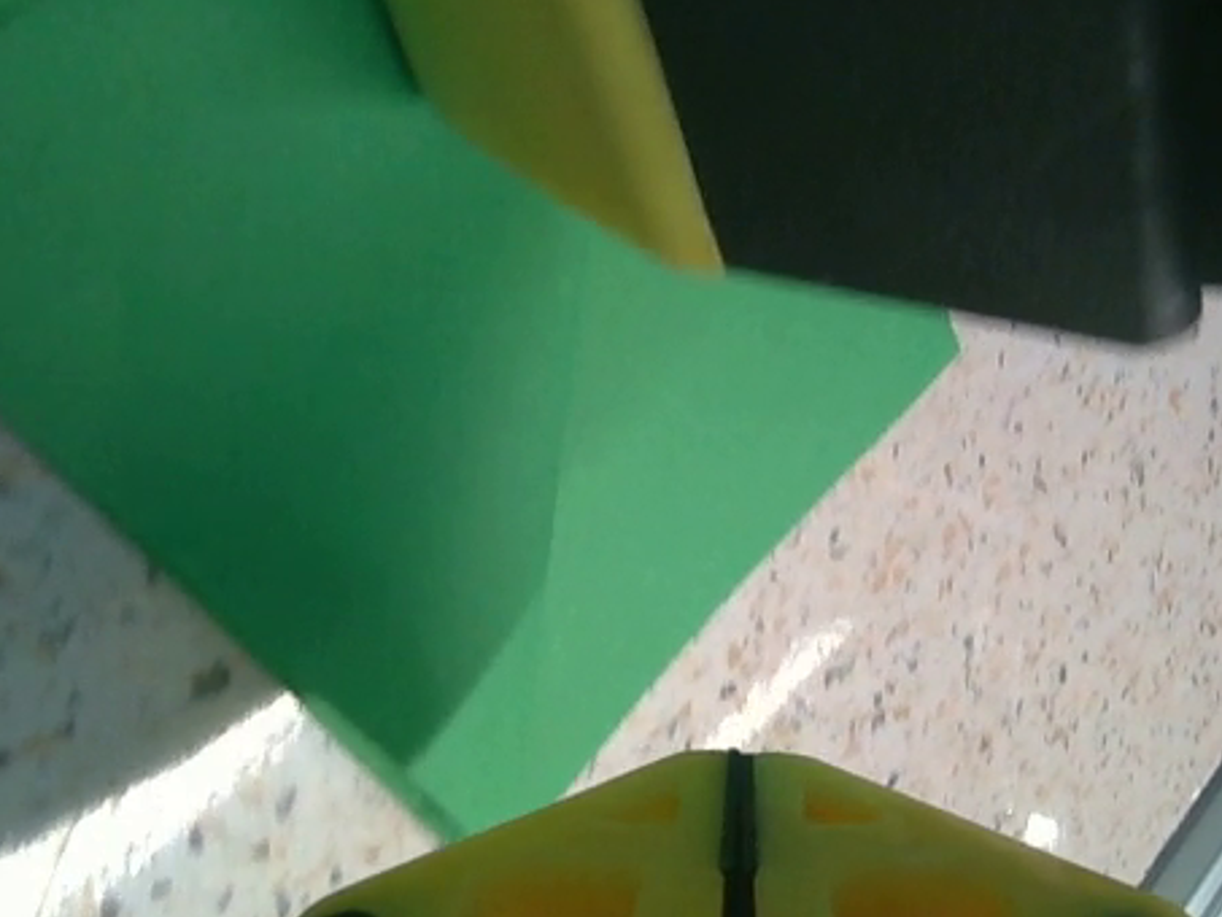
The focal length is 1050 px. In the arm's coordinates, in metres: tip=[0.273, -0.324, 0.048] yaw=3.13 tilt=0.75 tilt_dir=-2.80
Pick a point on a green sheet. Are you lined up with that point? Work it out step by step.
Green sheet: pixel (459, 454)
Going straight down, the gripper lands at: (528, 659)
Gap right in the image: about -0.006 m
Gap up in the image: about 0.026 m
Image right, in the arm's axes = (cos(yaw), sin(yaw)) = (cos(3.13), sin(3.13)) = (-1.000, 0.012)
Image up, in the arm's axes = (-sin(yaw), cos(yaw)) = (-0.012, -1.000)
Move = gap right * image right + gap up * image up = -0.006 * (-1.000, 0.012) + 0.026 * (-0.012, -1.000) = (0.006, -0.026) m
Target = tip + move = (0.273, -0.324) + (0.006, -0.026) = (0.279, -0.350) m
Length of the move = sqrt(0.006^2 + (-0.026)^2) = 0.027 m
Lined up (within 0.02 m)? 0.027 >= 0.02, so no
